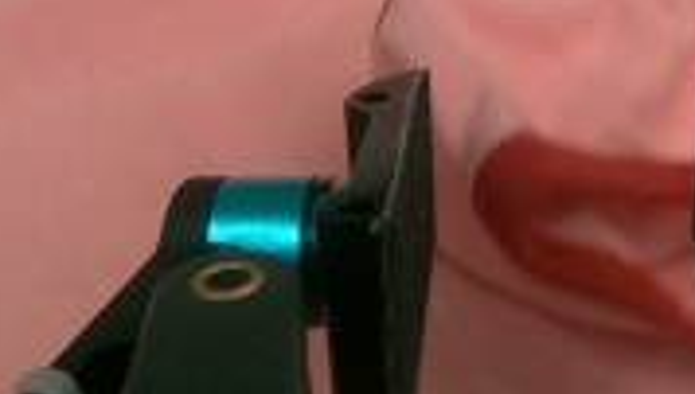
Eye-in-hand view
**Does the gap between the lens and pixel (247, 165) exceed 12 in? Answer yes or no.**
No

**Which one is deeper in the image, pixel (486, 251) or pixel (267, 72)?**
Pixel (267, 72), by depth.

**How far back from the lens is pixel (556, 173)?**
Close to 4.8 in.

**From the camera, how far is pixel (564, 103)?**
Maybe 5.5 in.

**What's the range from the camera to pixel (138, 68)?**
It's roughly 7.3 in from the lens.

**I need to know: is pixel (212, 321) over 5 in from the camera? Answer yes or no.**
No

